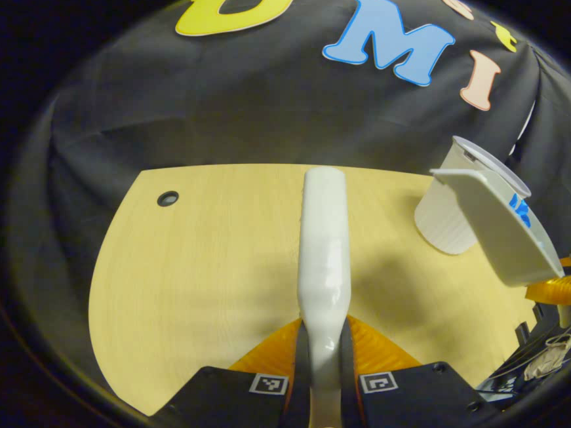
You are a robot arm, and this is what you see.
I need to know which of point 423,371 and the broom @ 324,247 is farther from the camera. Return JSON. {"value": "broom @ 324,247"}
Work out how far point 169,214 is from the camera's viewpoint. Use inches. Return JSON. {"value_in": 17.2}
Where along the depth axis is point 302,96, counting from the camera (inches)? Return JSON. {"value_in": 17.6}
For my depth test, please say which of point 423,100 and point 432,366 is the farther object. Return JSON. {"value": "point 423,100"}
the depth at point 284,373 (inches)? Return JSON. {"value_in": 2.7}
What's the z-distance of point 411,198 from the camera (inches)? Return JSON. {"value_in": 22.1}
